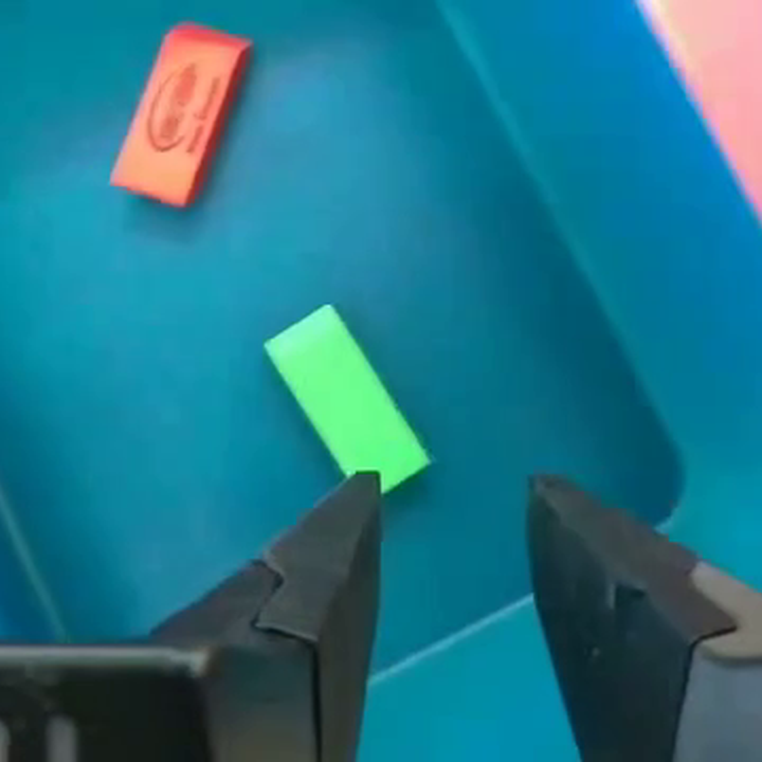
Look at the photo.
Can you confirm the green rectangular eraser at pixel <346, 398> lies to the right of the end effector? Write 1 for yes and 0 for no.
0
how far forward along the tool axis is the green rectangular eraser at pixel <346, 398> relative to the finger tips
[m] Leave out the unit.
0.066
